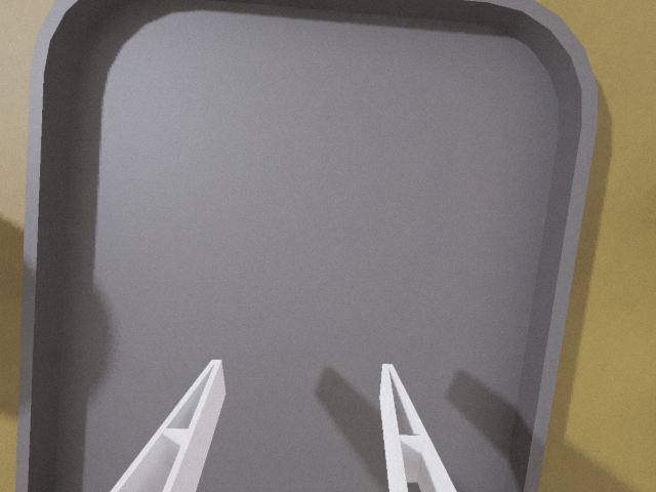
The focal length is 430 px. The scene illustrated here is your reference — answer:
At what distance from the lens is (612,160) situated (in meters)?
0.17

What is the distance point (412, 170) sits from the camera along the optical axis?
166mm

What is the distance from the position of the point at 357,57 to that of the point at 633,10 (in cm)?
10.5

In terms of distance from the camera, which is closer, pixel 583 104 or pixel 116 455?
pixel 583 104

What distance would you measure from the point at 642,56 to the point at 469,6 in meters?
0.07

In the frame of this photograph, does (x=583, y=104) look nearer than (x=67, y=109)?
Yes

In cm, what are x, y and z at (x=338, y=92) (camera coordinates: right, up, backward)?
(0.4, 5.9, -16.5)

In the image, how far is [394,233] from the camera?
0.17 m

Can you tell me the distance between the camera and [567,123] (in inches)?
6.11

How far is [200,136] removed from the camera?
0.17 meters

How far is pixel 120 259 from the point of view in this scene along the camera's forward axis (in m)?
0.17

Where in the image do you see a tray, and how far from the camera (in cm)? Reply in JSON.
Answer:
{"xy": [299, 235], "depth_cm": 17.1}

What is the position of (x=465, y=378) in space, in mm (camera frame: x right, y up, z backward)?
(56, -54, -173)

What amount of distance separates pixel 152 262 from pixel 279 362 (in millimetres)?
66

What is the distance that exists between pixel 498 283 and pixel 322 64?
110 mm

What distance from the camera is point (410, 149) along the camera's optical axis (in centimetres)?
16.5

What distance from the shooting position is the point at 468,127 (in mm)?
164
